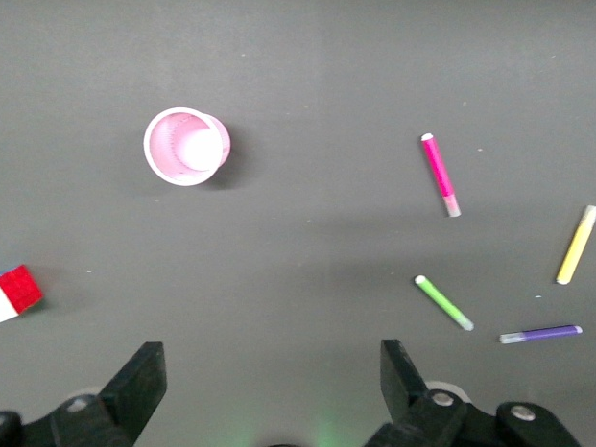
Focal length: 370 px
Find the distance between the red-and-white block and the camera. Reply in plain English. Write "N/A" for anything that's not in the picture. Measured from the camera, the red-and-white block is 0.521 m away.
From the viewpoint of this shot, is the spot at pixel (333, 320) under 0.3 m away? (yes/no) no
